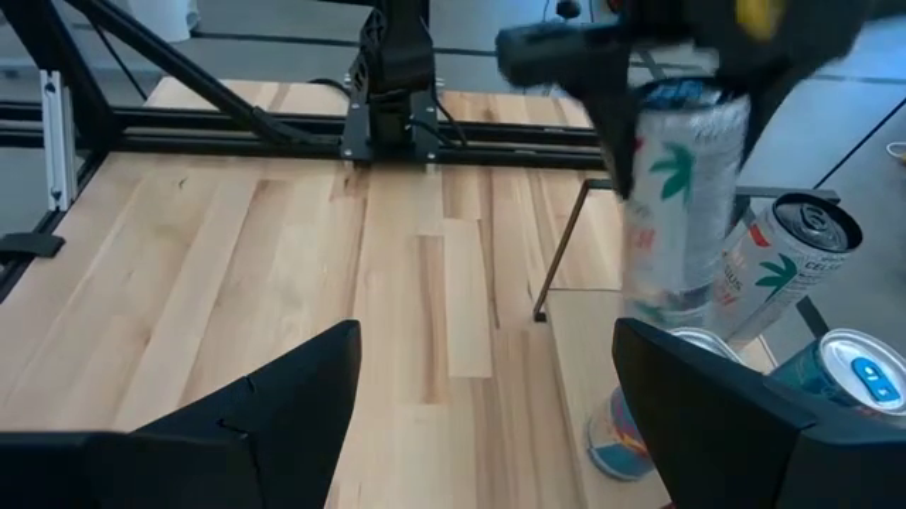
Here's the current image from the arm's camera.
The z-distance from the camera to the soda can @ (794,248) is 29.0 centimeters.
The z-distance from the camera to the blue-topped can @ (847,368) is 25.5 centimeters.
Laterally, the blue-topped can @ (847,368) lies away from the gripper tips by 21.3 centimeters right.
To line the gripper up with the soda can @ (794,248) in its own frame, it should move 21.0 centimeters right and 4.1 centimeters down.
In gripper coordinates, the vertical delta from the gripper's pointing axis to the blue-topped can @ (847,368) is 9.2 centimeters down.
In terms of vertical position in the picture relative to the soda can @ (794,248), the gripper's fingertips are further down.
